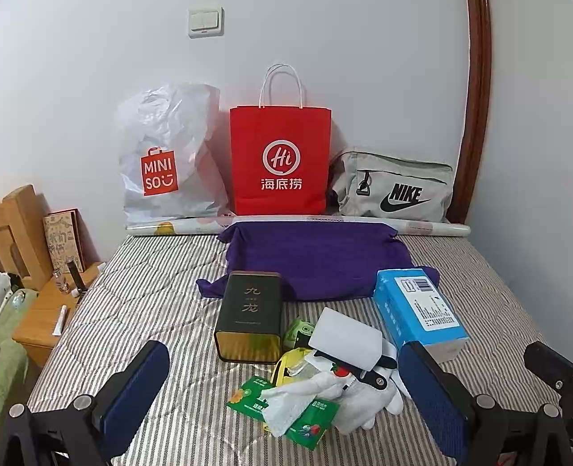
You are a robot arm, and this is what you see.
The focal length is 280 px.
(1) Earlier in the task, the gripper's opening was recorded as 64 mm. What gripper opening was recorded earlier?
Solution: The recorded gripper opening was 64 mm.
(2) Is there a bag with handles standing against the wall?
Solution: Yes, a bag with handles is standing against the wall.
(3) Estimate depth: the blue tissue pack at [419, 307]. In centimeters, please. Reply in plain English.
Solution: From the look of it, the blue tissue pack at [419, 307] is 34 cm from the camera.
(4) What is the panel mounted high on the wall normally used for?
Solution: It is a switch, normally used to turn lights on and off.
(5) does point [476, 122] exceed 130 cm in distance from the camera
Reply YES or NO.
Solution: NO
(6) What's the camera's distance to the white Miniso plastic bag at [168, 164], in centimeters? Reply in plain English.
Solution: Looking through the camera, the white Miniso plastic bag at [168, 164] is about 54 cm away.
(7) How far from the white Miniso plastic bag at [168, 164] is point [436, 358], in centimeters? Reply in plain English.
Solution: The segment joining point [436, 358] and the white Miniso plastic bag at [168, 164] has a length of 60 cm.
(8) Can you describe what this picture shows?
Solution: A striped surface holds a purple cloth, a dark box, a blue and white box, gloves and colourful packets, with three bags lined up along the wall behind and dark gripper parts at the lower edges.
